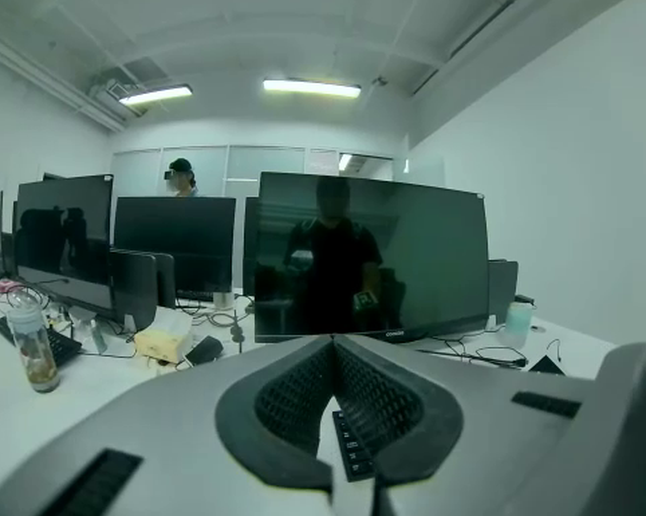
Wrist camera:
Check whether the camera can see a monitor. yes
